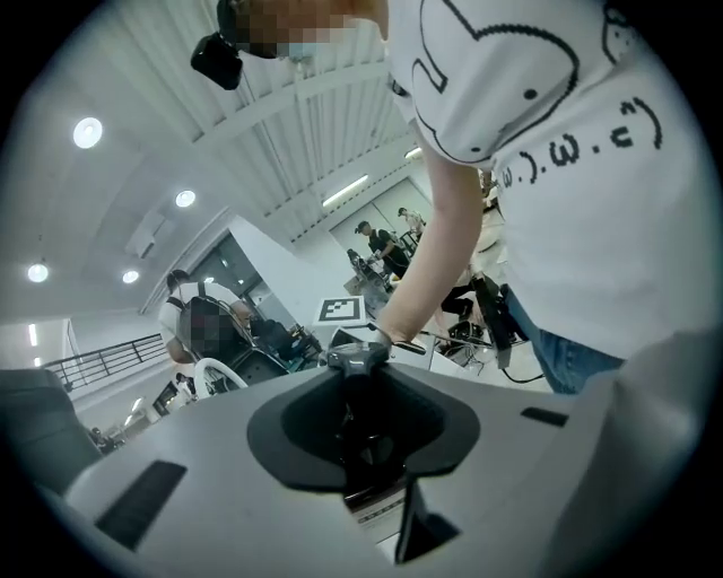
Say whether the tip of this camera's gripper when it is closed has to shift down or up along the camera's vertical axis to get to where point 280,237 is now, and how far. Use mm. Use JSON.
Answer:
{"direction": "up", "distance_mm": 1030}

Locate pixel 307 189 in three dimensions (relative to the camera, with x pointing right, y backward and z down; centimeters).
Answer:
(-93.8, -284.1, -174.1)

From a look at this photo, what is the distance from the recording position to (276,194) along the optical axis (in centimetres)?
236.4

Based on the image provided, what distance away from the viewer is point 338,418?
8.9 cm

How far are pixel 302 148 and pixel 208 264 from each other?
4484 mm

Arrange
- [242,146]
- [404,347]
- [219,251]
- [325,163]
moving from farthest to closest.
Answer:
[219,251]
[325,163]
[242,146]
[404,347]

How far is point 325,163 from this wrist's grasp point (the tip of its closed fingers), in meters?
3.222

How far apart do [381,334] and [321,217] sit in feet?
15.651

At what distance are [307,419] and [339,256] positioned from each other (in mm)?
4885

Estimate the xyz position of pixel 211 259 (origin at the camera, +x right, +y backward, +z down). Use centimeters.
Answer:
(-435.5, -408.7, -70.6)

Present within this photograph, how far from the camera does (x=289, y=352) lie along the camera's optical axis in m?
2.662

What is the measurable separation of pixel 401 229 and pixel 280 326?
4476 millimetres

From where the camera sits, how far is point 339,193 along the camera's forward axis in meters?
3.352

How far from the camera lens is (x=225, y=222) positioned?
394.7 cm

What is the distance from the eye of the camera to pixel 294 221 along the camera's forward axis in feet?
11.744

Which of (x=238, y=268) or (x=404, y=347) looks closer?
(x=404, y=347)

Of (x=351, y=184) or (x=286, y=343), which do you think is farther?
(x=351, y=184)

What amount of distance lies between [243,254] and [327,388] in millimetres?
5486

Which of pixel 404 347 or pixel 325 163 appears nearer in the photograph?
pixel 404 347

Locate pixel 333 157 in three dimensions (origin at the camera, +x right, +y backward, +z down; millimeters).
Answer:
(-420, -2486, -2139)

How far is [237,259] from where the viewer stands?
169.59 inches

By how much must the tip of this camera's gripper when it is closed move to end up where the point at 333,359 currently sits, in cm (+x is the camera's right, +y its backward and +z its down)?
(-2.3, 1.1, -0.6)

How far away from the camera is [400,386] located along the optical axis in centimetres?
7.8

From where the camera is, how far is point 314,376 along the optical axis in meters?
0.084

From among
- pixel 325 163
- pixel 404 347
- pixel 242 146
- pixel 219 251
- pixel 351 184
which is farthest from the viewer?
pixel 219 251

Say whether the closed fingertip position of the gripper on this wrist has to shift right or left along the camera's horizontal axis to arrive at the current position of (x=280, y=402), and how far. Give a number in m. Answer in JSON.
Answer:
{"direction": "left", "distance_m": 0.040}

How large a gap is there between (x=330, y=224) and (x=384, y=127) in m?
2.920
